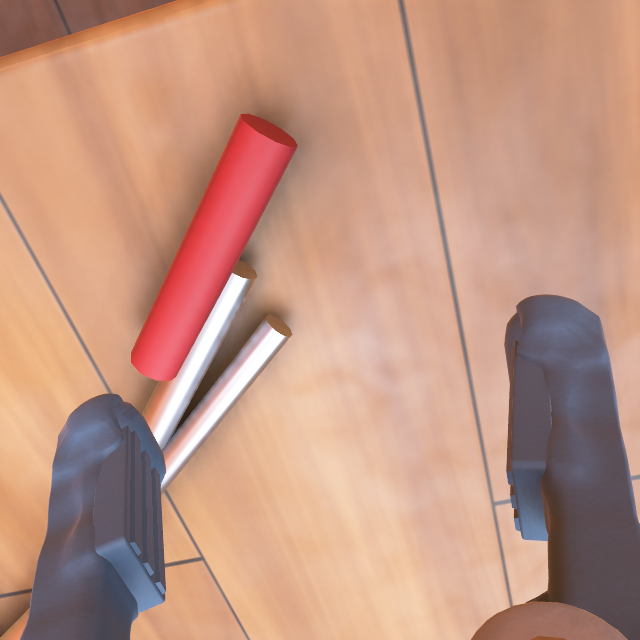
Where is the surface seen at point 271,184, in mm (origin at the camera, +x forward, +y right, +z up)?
(152, -12, 34)

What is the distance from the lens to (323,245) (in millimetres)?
178

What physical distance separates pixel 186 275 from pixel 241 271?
0.018 metres

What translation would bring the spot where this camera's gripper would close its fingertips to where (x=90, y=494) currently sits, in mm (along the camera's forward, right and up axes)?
(-21, -39, -15)

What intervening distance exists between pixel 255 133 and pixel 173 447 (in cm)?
10.8

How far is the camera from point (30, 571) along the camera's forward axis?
253 millimetres

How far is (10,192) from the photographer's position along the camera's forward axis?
17.0 cm

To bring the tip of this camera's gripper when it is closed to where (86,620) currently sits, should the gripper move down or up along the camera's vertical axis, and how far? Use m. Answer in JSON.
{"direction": "down", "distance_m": 0.026}

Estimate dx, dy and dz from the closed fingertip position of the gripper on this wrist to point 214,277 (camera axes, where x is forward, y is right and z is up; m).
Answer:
(0.041, -0.030, 0.026)

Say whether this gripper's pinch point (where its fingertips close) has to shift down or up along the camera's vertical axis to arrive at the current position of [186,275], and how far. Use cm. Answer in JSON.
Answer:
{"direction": "up", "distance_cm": 2.6}

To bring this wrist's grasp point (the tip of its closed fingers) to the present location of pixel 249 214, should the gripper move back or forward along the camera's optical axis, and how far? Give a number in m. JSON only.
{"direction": "forward", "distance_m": 0.033}

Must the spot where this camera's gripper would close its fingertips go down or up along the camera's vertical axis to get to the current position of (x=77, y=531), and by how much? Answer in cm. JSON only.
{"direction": "down", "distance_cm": 1.9}

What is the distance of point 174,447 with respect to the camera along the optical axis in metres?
0.198

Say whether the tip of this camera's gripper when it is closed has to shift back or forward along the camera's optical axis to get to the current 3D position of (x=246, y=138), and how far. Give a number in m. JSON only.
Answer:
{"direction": "forward", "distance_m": 0.023}

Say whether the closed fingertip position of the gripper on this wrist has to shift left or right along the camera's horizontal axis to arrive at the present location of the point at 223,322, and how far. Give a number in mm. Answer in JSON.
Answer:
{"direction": "left", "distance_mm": 29}

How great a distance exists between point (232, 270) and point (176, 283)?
1.6cm

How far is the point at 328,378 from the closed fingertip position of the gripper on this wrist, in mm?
81

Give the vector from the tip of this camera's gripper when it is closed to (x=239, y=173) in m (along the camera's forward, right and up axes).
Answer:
(0.026, -0.021, 0.050)

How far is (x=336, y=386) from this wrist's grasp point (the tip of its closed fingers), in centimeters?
8.3

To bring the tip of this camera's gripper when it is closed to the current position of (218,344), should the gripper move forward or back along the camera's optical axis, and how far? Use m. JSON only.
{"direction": "forward", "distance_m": 0.061}
